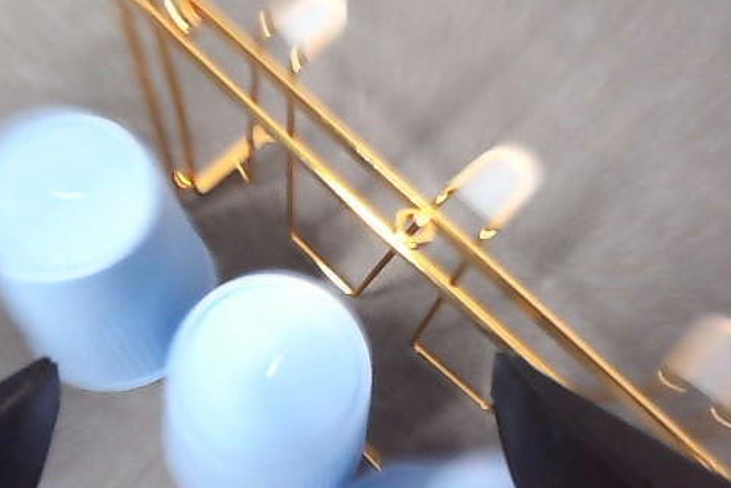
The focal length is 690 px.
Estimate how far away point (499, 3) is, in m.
0.402
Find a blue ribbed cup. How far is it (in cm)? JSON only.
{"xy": [268, 382], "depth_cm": 18.6}
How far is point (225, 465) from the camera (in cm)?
17.7
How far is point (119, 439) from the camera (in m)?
0.322
